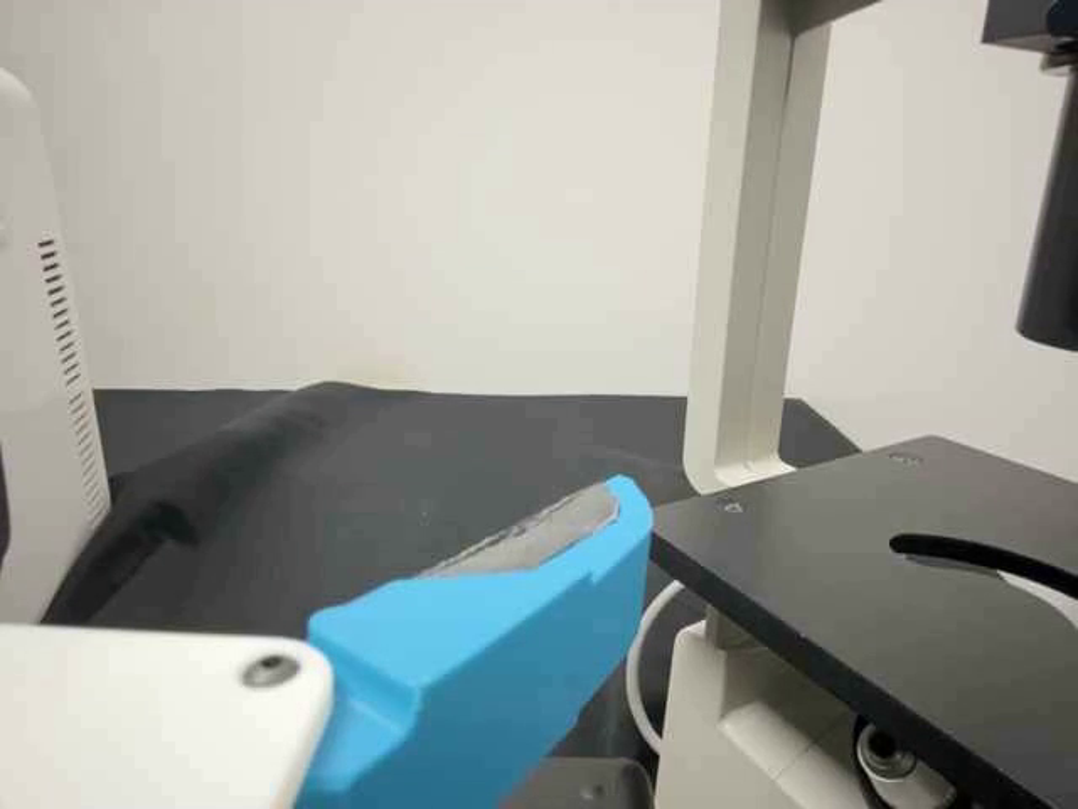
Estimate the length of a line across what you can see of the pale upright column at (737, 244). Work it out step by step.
Physical size ≈ 4.7 cm
Edge pixels: (699, 241), (803, 251)
Size in the image = √((803 - 699)² + (251 - 241)²) = 104 px
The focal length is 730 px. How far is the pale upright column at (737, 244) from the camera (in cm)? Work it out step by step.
Depth = focal length × physical size / size in the image = 730 × 4.7 / 104 = 33.0 cm
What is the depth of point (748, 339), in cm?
33.3
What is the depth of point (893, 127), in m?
0.80
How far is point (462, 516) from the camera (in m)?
0.68
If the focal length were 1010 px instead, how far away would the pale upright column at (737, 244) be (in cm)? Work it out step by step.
Depth = focal length × physical size / size in the image = 1010 × 4.7 / 104 = 45.6 cm
